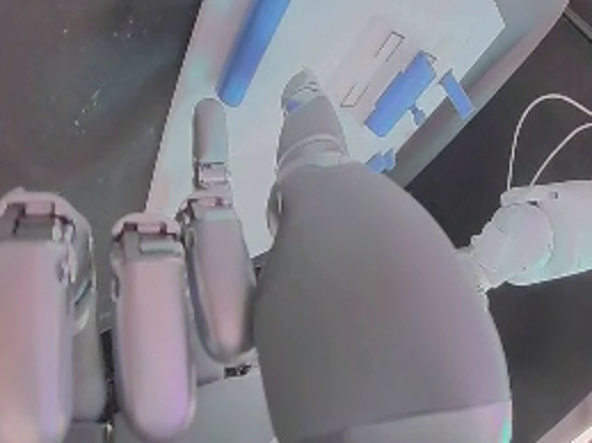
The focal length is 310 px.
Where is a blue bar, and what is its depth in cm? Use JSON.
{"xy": [403, 94], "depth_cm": 20.6}
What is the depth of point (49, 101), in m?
0.102
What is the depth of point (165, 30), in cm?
11.3
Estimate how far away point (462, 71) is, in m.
0.335
